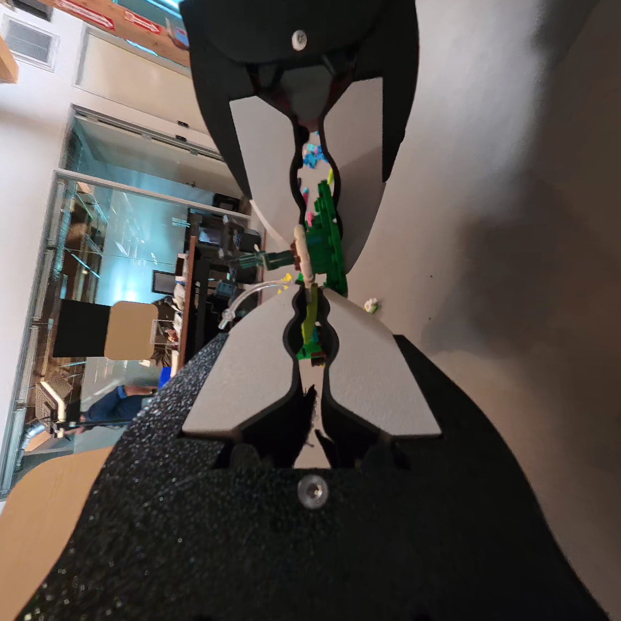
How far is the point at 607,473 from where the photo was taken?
10.6 cm

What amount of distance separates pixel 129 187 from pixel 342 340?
14.796ft

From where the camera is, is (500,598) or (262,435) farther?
(262,435)

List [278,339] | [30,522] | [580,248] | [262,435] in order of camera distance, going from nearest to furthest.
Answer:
[262,435], [278,339], [580,248], [30,522]

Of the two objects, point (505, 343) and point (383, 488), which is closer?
point (383, 488)

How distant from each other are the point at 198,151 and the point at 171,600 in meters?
5.039

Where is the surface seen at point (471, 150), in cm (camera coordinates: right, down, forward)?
(10.6, -10.6, 17.2)

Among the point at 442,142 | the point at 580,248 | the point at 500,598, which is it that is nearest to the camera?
the point at 500,598

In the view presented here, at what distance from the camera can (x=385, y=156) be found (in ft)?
0.400

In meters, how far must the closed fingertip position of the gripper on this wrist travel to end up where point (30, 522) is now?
0.584

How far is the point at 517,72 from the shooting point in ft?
0.496

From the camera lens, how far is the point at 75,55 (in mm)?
3367

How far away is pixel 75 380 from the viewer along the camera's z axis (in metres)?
3.303

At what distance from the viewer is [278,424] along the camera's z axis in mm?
68

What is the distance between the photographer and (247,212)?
14.909 feet

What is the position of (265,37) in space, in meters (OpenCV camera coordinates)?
(-0.017, -0.105, 0.100)

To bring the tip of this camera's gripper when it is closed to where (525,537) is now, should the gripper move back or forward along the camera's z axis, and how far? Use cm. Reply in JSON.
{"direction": "back", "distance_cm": 9.6}

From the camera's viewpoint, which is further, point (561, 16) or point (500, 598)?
point (561, 16)

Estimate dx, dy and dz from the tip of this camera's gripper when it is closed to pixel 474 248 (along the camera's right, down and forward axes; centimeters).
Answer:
(10.3, -2.9, 2.0)

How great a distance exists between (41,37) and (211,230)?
288.4 cm

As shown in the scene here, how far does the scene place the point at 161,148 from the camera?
12.943 ft

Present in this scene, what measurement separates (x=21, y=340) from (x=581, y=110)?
4377 mm

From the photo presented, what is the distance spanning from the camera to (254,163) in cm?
12.5

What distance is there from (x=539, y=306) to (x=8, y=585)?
663mm

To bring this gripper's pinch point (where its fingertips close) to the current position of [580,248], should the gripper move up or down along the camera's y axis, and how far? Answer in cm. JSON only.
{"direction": "up", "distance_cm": 1.9}

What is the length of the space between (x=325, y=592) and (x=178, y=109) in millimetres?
5305

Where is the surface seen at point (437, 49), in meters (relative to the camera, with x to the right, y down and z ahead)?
(0.100, -0.206, 0.206)
